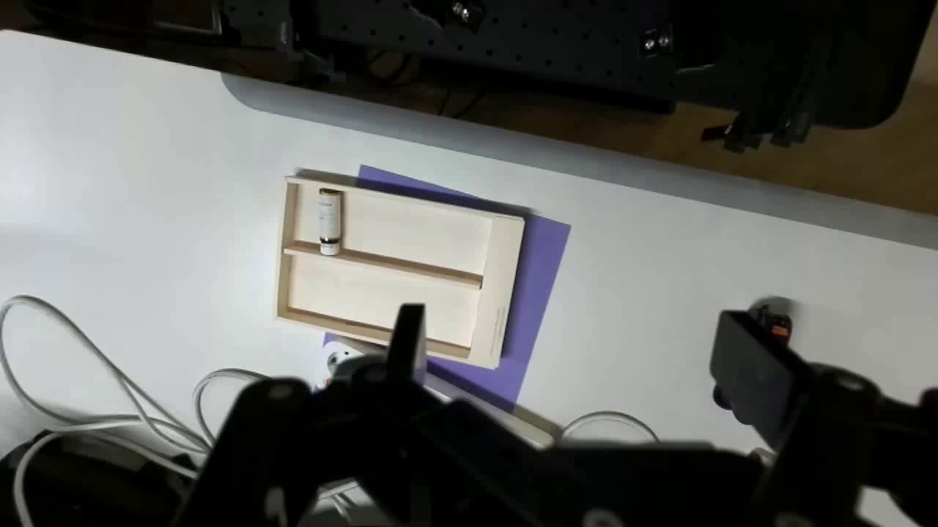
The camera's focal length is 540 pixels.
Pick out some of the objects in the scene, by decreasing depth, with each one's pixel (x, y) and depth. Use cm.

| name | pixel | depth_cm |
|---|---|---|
| white cable | [176, 435] | 75.6 |
| white cable | [341, 503] | 74.1 |
| white cable | [20, 503] | 73.3 |
| wooden tray | [460, 263] | 64.5 |
| purple paper sheet | [544, 240] | 62.9 |

